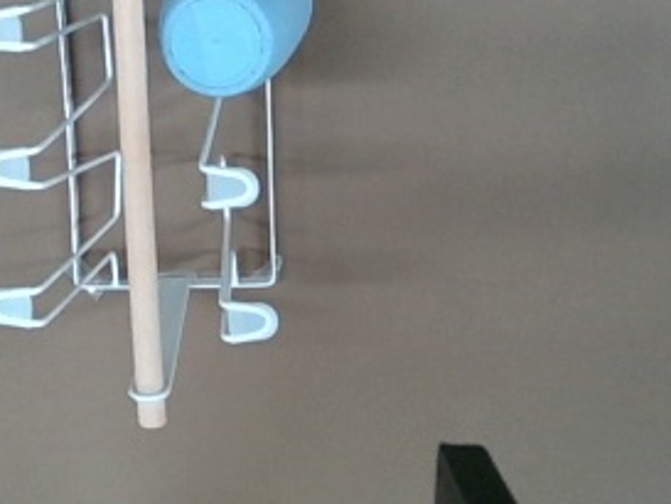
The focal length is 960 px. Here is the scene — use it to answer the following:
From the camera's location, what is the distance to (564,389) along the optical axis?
0.680 meters

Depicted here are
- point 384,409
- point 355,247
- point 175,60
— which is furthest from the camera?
point 384,409

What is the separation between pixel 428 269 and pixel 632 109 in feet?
0.534

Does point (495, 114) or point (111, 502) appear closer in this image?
point (495, 114)

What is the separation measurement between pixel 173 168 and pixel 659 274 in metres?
0.325

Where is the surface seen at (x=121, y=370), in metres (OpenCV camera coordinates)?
(-0.147, 0.081, 0.654)

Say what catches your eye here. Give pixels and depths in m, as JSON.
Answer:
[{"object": "holder", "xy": [72, 158], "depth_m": 0.598}, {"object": "cup", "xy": [237, 15], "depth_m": 0.421}]

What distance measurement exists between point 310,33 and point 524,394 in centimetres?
28.6

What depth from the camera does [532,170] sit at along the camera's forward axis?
24.66 inches

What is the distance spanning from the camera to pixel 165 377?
0.491 metres

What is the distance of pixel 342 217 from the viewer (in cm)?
62.8

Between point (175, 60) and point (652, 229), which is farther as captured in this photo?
point (652, 229)

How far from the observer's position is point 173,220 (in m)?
0.621

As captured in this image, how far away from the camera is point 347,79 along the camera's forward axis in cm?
59.8

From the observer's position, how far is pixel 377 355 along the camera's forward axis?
662mm

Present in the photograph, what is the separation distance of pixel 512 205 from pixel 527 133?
4.7 cm

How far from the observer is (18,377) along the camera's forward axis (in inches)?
25.60

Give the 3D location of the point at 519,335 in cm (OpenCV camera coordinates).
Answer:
(12.0, 5.4, 66.4)
